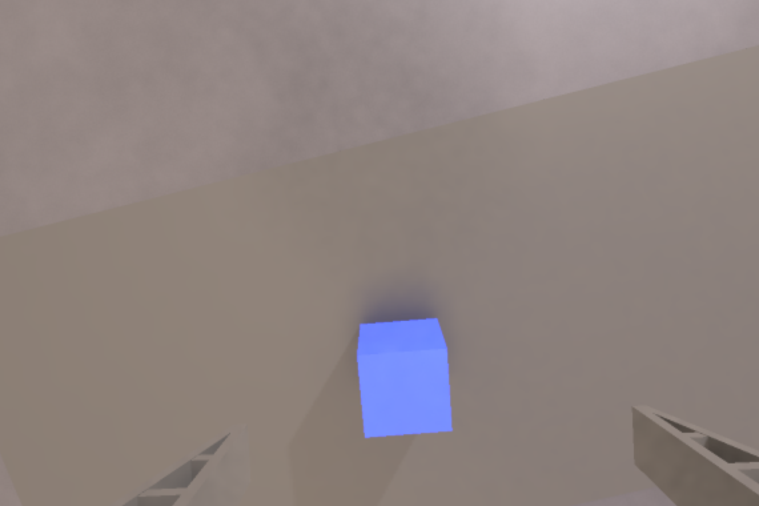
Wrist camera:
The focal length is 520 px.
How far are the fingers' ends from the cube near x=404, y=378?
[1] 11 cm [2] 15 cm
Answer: 2
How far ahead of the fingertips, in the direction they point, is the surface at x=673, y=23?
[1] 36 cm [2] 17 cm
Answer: 2
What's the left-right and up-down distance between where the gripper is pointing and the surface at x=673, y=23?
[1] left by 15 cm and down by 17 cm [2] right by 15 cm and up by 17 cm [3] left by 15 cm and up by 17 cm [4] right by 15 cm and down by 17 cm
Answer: 2
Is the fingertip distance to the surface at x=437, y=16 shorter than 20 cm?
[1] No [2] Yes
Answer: 1
